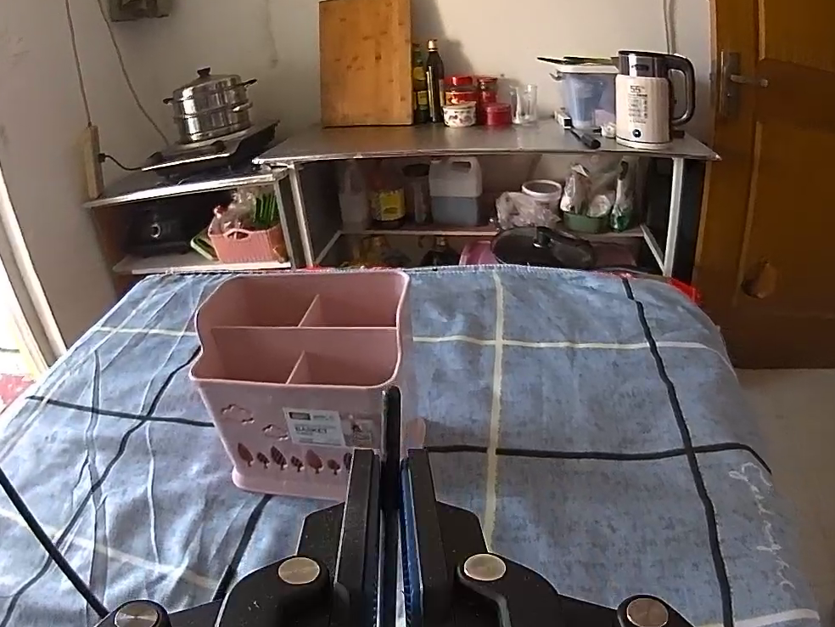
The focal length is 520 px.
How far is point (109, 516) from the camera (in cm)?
37.1
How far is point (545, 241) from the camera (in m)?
1.380
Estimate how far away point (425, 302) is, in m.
0.600
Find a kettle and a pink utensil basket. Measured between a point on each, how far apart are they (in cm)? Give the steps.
Kettle: pixel (648, 119), depth ≈ 104.8 cm
Pink utensil basket: pixel (299, 357), depth ≈ 36.3 cm
Offset across the image ≈ 86.4 cm
Depth offset = 104.8 − 36.3 = 68.5 cm
Distance = √(offset across the image² + depth offset²) = √(86.4² + 68.5²) = 110.3 cm
